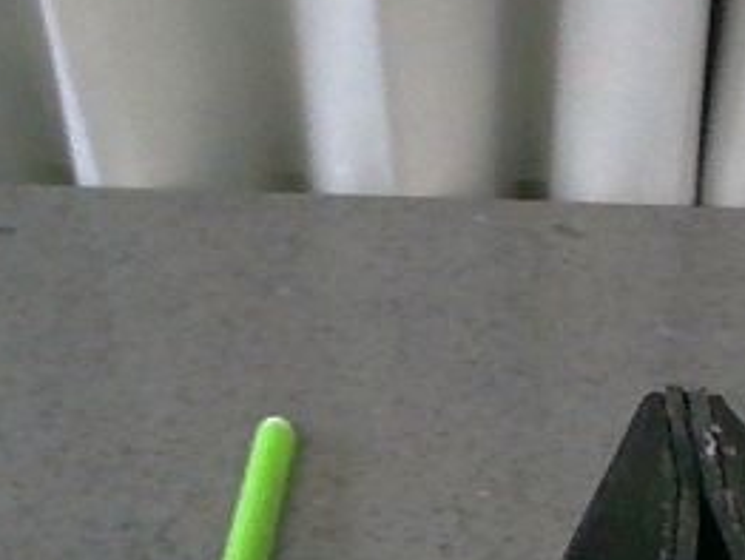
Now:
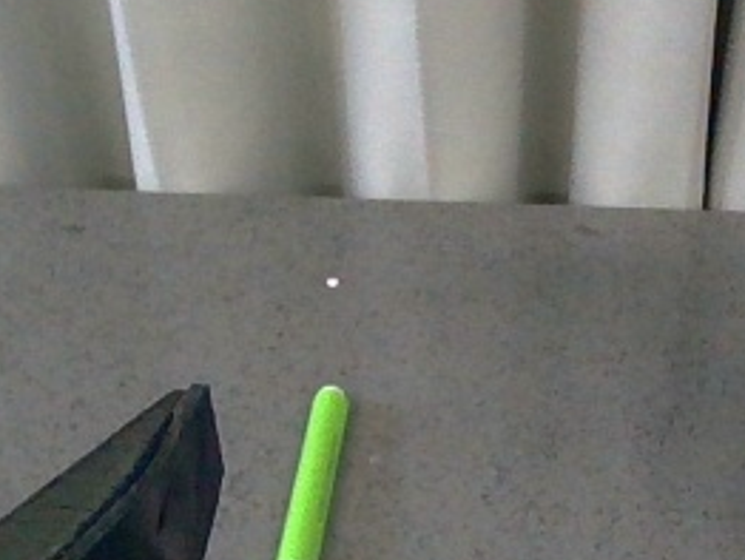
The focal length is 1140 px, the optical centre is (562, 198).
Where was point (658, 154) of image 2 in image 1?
[645, 145]
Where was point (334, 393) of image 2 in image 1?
[278, 426]
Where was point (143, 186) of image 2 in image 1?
[82, 180]
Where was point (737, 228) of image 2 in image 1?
[732, 227]
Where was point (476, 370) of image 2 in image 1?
[439, 395]
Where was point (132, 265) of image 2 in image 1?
[65, 273]
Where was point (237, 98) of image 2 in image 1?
[183, 85]
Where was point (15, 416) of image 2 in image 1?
out of view
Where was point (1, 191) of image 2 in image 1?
out of view
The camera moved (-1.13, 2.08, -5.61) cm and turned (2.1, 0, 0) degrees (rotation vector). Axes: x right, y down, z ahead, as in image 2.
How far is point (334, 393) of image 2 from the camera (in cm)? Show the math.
Match in image 1: (278, 426)
Lens distortion: small
Corrected for the turn = (278, 426) rotated by (-2.1, 0, 0) degrees = (276, 470)
Disparity in y = 470 − 393 = 77 px
Pixels from centre = 470 − 198 = 272 px
Depth = (focal length × move down − pixels from centre × move ahead) ÷ disparity = (1140 × 2.08 − 272 × (-5.61)) ÷ 77 = (2371.2 − (-1525.92)) ÷ 77 = 3897.12 ÷ 77 = 50.6 cm
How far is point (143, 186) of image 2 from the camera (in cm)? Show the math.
Match in image 1: (82, 180)
Lens distortion: small
Corrected for the turn = (82, 180) rotated by (-2.1, 0, 0) degrees = (82, 222)
Disparity in x = 82 − 143 = -61 px
Pixels from centre = 82 − 562 = -480 px
Depth = (focal length × move right − pixels from centre × move ahead) ÷ disparity = (1140 × (-1.13) − (-480) × (-5.61)) ÷ (-61) = (-1288.2 − 2692.8) ÷ (-61) = -3981 ÷ (-61) = 65.3 cm
